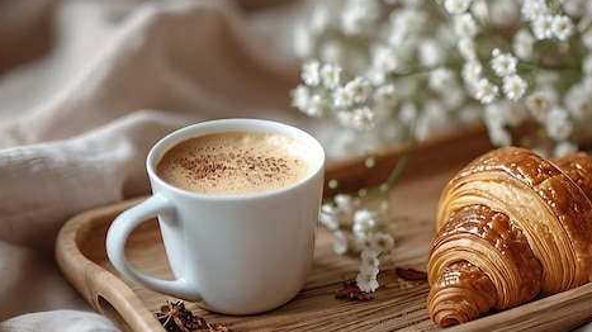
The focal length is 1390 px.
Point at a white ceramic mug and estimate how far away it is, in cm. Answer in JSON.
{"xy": [228, 231], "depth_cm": 66.4}
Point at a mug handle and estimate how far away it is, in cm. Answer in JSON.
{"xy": [126, 231], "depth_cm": 66.1}
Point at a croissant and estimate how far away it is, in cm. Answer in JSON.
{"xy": [525, 231], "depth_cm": 69.1}
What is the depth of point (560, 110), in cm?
82.6
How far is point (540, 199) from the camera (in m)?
0.685
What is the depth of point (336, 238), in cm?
76.5
